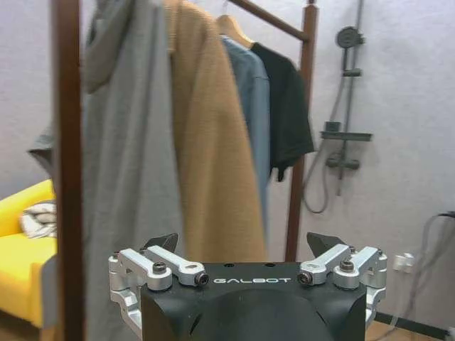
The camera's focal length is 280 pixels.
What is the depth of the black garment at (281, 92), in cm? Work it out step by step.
Real span: about 23.7 cm
Edges: (275, 52), (293, 164)
Apparent span = sqrt((293 - 275)^2 + (164 - 52)^2) = 113 px
Depth = focal length * real span / apparent span = 280 * 23.7 / 113 = 58.7 cm
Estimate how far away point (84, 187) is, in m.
0.456
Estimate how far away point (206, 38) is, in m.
0.380
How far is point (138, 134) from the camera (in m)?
0.350
